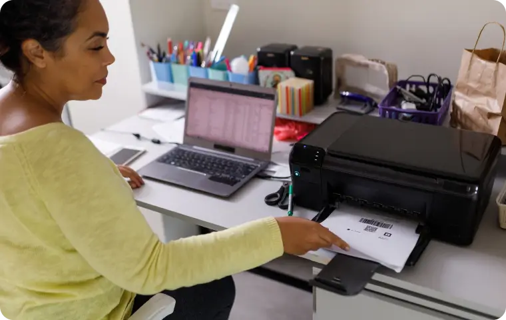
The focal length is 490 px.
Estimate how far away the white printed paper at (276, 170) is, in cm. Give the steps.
Opposite edges: (259, 172), (289, 178)
Real size across the view ≈ 9.1 cm
Apparent size = √((289 - 259)² + (178 - 172)²) = 31 px
Depth = focal length · real size / apparent size = 490 · 9.1 / 31 = 143.8 cm
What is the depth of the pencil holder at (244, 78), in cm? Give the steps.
Opposite edges: (228, 78), (257, 77)
Real size across the view ≈ 10.4 cm
Apparent size = √((257 - 228)² + (78 - 77)²) = 29 px
Depth = focal length · real size / apparent size = 490 · 10.4 / 29 = 175.7 cm
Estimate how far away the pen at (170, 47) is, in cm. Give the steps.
Opposite edges: (169, 37), (170, 54)
Real size across the view ≈ 6.8 cm
Apparent size = √((170 - 169)² + (54 - 37)²) = 17 px
Depth = focal length · real size / apparent size = 490 · 6.8 / 17 = 196.0 cm
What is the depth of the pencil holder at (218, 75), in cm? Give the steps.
Opposite edges: (207, 73), (227, 76)
Real size across the view ≈ 7.5 cm
Apparent size = √((227 - 207)² + (76 - 73)²) = 20 px
Depth = focal length · real size / apparent size = 490 · 7.5 / 20 = 183.8 cm
